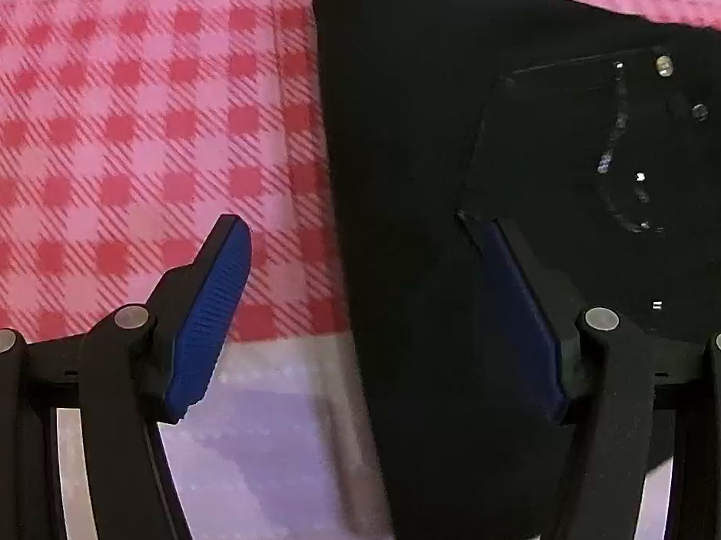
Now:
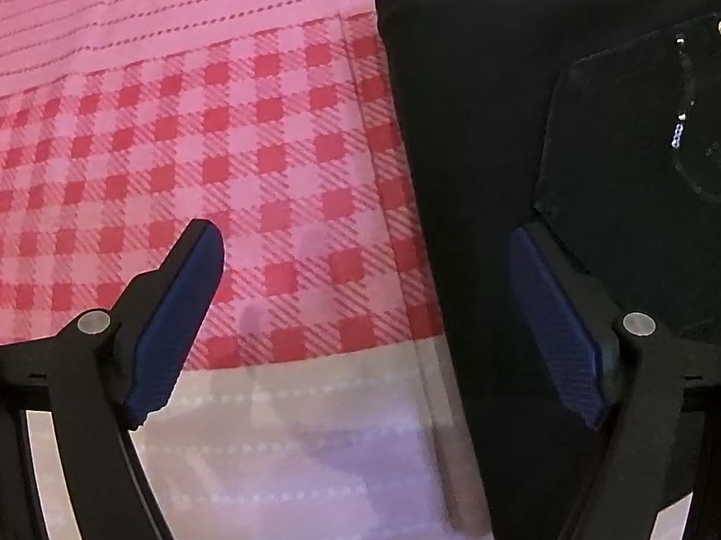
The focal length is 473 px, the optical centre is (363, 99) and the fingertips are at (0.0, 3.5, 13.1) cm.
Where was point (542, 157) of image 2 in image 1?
[471, 162]
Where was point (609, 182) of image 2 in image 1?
[527, 199]
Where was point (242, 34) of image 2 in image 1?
out of view
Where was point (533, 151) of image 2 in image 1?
[463, 155]
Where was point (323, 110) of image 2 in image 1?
[240, 79]
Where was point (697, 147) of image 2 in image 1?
[622, 174]
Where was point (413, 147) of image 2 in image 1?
[332, 134]
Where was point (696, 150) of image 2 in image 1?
[621, 177]
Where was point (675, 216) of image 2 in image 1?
[586, 241]
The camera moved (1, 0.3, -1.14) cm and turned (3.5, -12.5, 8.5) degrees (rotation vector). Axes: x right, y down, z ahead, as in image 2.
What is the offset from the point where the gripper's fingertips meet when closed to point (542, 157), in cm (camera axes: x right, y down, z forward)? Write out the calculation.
Match in image 1: (471, 162)
Lens distortion: too large to triangulate
Depth ≈ 17.0 cm
Right of the camera ≈ 6.8 cm
Down from the camera ≈ 2.2 cm
Offset = (right, down, depth) − fingertips = (6.8, 2.2, 17.0) − (0.0, 3.5, 13.1) = (6.8, -1.3, 3.9) cm
Is that point where the fingertips would close? no
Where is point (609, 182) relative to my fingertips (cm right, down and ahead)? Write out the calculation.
Match in image 1: (527, 199)
Lens distortion: too large to triangulate
Depth ≈ 16.1 cm
Right of the camera ≈ 9.4 cm
Down from the camera ≈ 3.2 cm
Offset = (right, down, depth) − fingertips = (9.4, 3.2, 16.1) − (0.0, 3.5, 13.1) = (9.4, -0.3, 3.0) cm
Is that point where the fingertips would close? no
